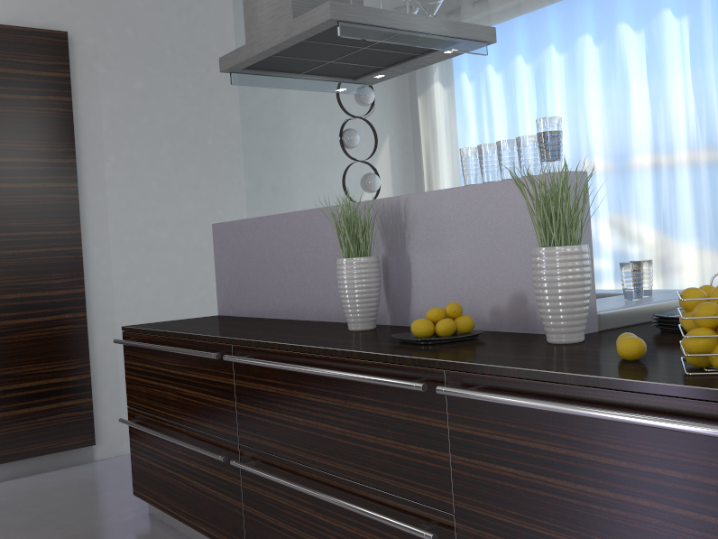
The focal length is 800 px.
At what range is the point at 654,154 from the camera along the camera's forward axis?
5.18 m

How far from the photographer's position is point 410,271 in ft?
8.86

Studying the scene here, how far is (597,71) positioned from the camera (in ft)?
17.9

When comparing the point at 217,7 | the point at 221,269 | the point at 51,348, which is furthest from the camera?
the point at 217,7

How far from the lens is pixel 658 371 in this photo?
1.52 meters

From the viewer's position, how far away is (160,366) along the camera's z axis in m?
3.32

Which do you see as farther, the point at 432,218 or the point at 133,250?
the point at 133,250

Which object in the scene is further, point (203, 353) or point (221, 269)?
point (221, 269)

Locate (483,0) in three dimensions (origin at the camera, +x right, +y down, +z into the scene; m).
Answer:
(1.00, -2.17, 6.38)

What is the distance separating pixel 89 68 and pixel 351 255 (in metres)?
2.88

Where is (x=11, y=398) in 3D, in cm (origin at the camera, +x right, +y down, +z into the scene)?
(-190, 70, 447)

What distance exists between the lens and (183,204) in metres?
5.12

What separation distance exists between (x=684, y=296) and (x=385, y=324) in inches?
55.6

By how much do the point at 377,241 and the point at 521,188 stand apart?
2.74ft

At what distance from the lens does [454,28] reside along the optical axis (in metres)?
3.47

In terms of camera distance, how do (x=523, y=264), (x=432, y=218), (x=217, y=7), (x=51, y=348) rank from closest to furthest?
(x=523, y=264)
(x=432, y=218)
(x=51, y=348)
(x=217, y=7)

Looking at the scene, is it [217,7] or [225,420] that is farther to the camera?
[217,7]

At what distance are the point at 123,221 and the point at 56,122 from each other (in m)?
0.68

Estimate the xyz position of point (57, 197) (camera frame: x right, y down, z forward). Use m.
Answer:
(-1.72, -0.41, 4.62)

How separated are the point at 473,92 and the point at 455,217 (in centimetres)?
424

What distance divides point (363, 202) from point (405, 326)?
487 mm

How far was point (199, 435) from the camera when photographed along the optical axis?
9.98 ft

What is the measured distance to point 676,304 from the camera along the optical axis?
2.42 meters
